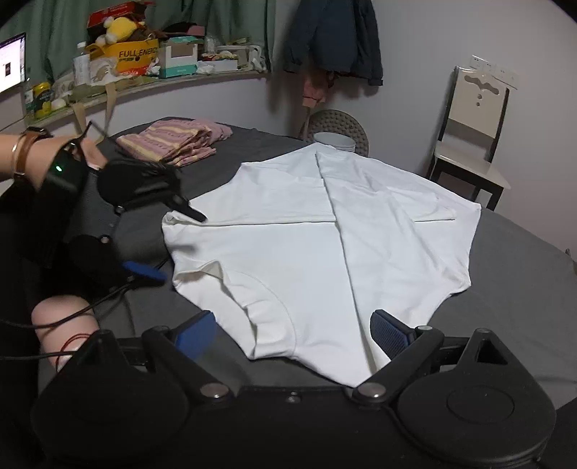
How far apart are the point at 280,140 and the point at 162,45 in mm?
799

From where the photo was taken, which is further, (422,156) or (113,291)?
(422,156)

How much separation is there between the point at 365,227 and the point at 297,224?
0.364ft

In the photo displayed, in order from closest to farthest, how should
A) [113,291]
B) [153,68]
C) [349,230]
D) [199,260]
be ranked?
1. [113,291]
2. [199,260]
3. [349,230]
4. [153,68]

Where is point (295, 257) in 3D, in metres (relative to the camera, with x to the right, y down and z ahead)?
(0.002, 0.008, 0.356)

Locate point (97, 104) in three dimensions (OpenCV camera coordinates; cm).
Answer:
(-62.2, -46.3, 58.2)

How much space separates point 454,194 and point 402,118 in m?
1.20

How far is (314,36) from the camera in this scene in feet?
3.35

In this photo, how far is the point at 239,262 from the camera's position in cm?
33.7

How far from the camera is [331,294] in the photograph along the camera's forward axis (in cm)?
31.7

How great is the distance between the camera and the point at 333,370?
0.784 ft

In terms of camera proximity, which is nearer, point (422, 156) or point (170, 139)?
point (170, 139)

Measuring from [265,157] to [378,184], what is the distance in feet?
0.89

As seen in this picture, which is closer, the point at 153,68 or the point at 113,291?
the point at 113,291

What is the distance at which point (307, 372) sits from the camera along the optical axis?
241mm

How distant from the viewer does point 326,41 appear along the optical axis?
1.05m

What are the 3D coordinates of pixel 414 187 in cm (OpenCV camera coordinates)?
(28.4, -15.0, 57.3)

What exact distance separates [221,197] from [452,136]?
158.2 centimetres

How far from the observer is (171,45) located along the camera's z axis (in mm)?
801

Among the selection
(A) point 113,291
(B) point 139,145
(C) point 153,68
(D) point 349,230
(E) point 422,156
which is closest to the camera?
(A) point 113,291

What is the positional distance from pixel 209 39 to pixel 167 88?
0.75 meters

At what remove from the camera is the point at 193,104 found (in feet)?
3.27

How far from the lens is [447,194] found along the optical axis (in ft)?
1.88
